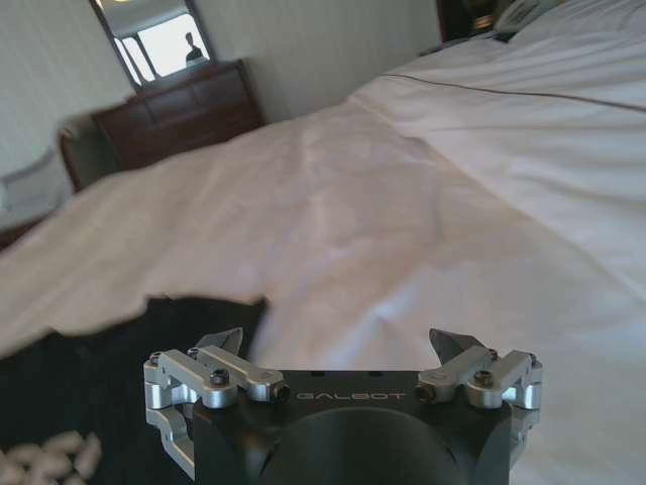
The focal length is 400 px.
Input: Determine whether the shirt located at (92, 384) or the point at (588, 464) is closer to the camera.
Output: the point at (588, 464)
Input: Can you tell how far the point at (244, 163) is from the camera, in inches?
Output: 43.0 inches
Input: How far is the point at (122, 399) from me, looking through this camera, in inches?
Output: 15.8 inches
